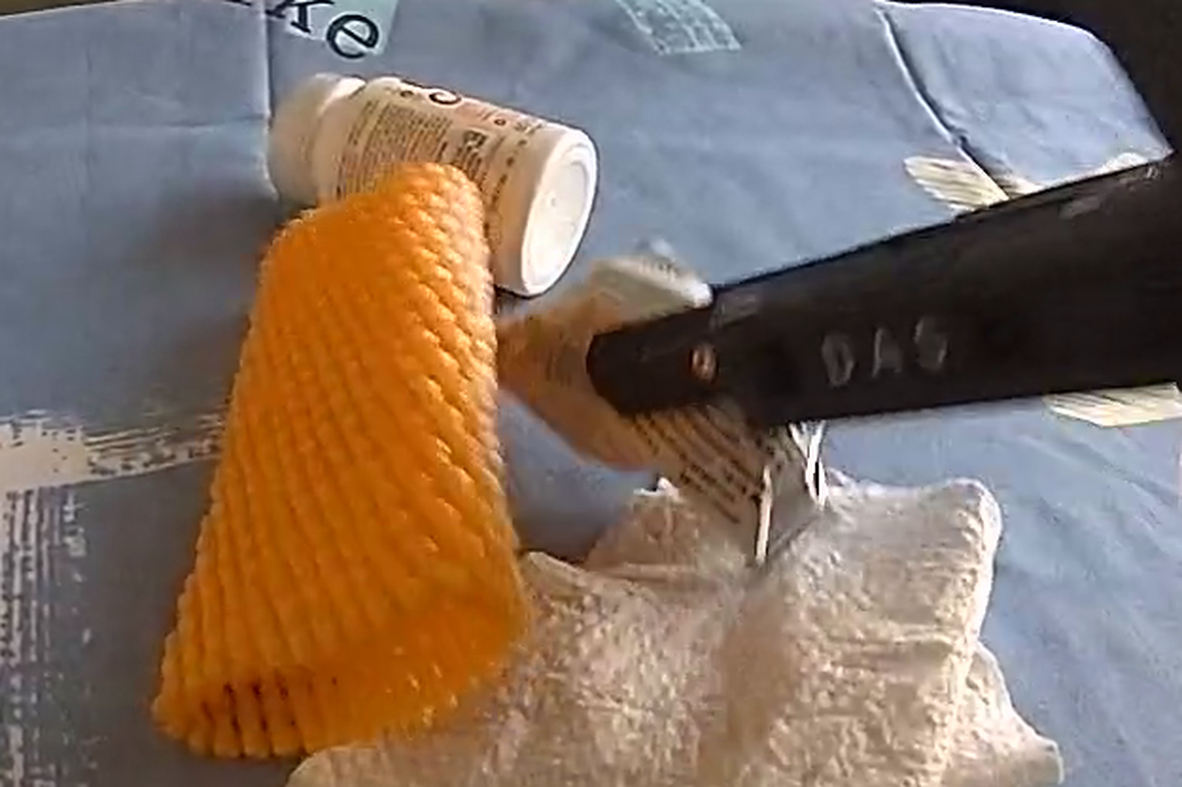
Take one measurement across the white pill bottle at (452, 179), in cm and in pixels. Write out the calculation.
Actual size ~ 9.4 cm
Edges: (273, 114), (586, 228)
Size in pixels = sqrt((586 - 273)**2 + (228 - 114)**2) = 333 px
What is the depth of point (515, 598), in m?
0.189
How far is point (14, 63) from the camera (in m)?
0.381
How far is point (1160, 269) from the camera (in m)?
0.123
